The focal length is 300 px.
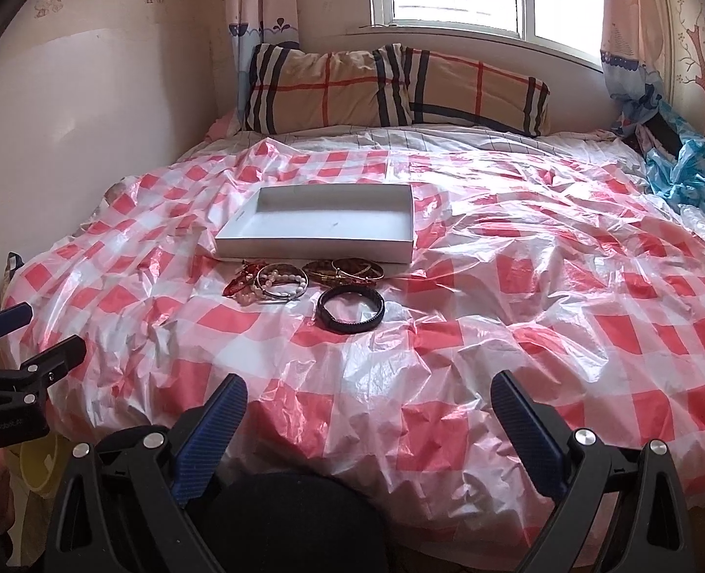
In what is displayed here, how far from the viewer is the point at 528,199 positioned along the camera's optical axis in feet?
1.681

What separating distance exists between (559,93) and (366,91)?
0.841 m

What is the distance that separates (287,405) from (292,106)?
1071 millimetres

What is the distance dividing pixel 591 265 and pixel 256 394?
45.3 cm

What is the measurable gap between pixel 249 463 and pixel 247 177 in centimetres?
72.1

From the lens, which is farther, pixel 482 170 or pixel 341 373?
pixel 482 170

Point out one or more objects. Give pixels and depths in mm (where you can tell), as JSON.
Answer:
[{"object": "black bracelet", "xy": [350, 310]}, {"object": "box", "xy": [318, 226], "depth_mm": 477}]

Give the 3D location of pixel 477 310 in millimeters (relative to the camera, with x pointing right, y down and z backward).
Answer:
(135, 26, -305)

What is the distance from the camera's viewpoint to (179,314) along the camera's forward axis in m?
0.303

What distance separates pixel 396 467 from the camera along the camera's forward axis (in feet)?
0.587

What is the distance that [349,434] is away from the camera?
192mm

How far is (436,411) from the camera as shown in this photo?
0.682 ft

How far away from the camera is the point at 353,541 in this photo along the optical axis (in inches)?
4.94

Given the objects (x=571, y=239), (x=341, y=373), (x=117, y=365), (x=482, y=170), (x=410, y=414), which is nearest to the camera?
(x=410, y=414)

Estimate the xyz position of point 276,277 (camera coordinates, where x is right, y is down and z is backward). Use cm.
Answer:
(-9.8, -1.2, -37.8)

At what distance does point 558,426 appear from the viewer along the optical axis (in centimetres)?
6.6

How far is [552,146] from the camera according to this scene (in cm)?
72.3

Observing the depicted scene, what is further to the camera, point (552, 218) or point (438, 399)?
point (552, 218)
